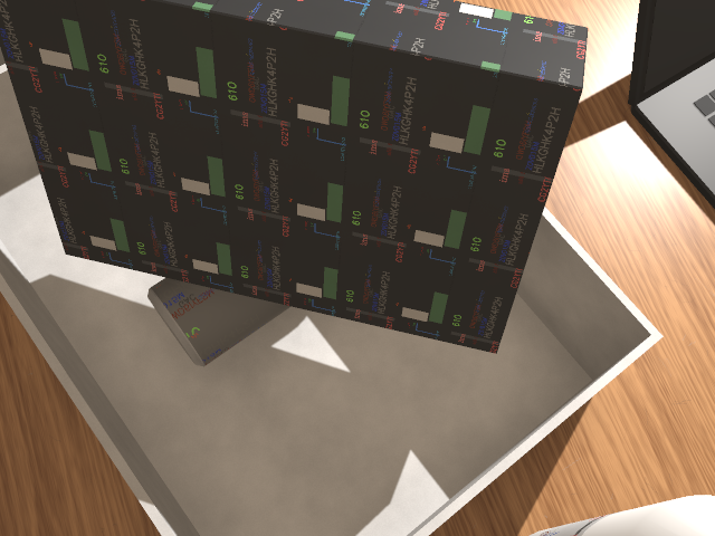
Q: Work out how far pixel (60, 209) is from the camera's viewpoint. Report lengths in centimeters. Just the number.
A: 50.4
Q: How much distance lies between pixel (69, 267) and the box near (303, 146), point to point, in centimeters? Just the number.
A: 27.1
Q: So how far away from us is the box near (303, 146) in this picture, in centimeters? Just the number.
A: 41.7
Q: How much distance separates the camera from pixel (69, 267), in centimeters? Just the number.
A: 60.2
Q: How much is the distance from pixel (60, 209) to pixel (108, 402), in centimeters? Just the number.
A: 14.1
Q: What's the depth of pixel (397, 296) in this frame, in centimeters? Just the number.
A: 48.5
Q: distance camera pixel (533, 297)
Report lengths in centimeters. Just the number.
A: 58.6
